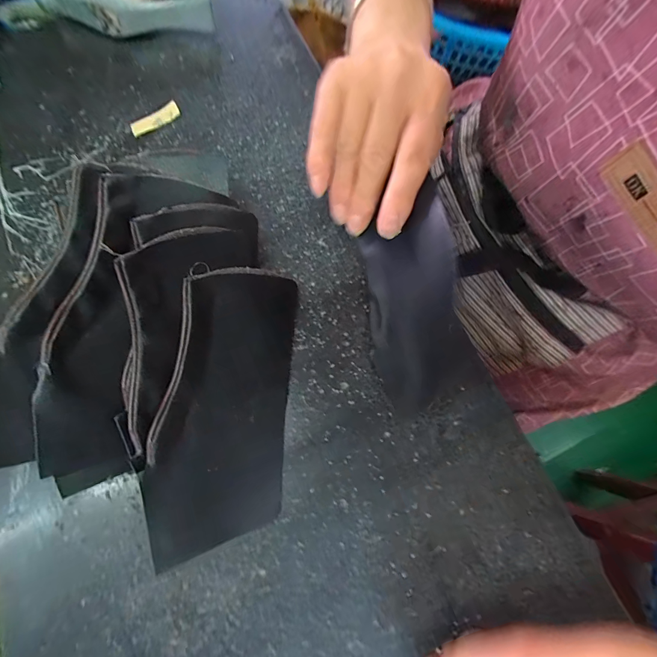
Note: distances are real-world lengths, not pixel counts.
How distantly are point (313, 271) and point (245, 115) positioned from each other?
0.478ft

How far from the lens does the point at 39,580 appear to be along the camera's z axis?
0.177 metres

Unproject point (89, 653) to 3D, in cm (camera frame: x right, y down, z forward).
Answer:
(-12.0, 16.3, 16.9)

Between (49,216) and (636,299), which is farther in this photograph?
(49,216)

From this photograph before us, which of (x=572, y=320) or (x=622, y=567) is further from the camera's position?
(x=622, y=567)

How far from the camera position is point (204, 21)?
282 millimetres

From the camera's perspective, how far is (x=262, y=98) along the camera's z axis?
10.75 inches

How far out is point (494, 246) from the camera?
0.284 meters

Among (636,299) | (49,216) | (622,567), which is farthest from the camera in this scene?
(622,567)

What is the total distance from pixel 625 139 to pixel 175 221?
0.238m

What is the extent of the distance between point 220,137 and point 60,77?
13.7 centimetres

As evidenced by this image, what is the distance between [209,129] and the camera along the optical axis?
0.852 ft

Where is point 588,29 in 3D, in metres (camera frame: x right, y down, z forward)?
(0.135, -0.156, 0.175)

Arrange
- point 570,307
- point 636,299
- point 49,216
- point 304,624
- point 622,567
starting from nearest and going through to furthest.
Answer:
1. point 304,624
2. point 636,299
3. point 49,216
4. point 570,307
5. point 622,567

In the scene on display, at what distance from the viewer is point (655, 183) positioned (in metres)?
0.164

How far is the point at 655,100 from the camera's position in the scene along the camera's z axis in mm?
162

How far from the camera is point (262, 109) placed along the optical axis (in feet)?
0.888

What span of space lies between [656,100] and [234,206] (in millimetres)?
220

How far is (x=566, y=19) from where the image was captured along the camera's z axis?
7.09 inches

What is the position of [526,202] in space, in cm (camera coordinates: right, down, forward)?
(13.5, -8.6, 22.9)

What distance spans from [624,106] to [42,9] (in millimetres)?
431

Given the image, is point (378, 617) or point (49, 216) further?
point (49, 216)

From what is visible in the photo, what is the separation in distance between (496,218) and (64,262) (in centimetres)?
30.4
